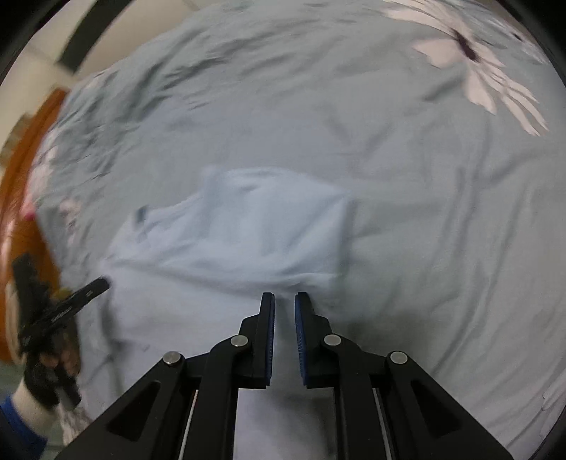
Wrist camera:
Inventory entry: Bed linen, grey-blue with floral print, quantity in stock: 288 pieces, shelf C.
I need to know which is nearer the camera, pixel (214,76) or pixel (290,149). Pixel (290,149)
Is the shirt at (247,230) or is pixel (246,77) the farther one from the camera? Pixel (246,77)
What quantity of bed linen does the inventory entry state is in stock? The inventory entry states that 288 pieces are in stock.
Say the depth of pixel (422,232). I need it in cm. 12.3 cm
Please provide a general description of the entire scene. A black gripper with two fingers reaches in from the bottom edge towards a pale blue piece of fabric lying on a grey-blue cloth with a printed floral pattern. Another dark mechanical device is visible at the left edge, near a brown surface. The view is slightly blurred in places.
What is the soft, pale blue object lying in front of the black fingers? It is a partly folded piece of fabric that appears to be a garment.
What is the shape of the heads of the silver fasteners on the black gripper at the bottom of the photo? Round
